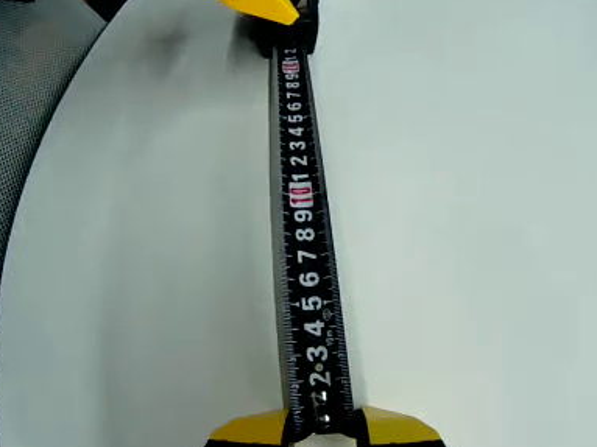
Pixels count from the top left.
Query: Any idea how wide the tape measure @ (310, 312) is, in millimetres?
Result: approximately 23 millimetres
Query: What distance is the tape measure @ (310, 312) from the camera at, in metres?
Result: approximately 0.130 metres
